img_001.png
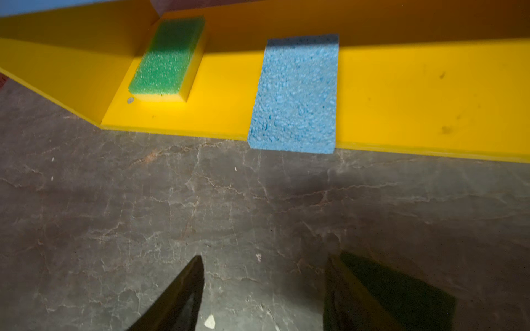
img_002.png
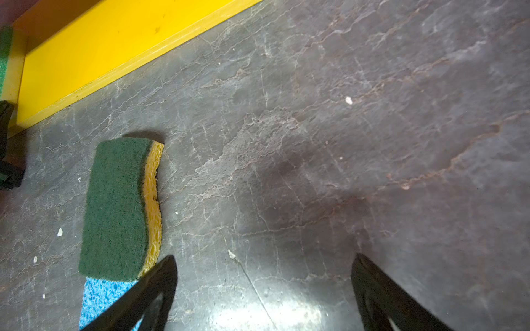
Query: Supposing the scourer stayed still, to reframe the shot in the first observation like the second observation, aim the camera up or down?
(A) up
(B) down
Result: (A)
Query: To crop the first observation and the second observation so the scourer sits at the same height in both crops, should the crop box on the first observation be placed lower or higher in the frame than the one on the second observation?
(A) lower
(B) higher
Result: (B)
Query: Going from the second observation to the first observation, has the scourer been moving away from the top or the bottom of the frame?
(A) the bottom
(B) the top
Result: (A)
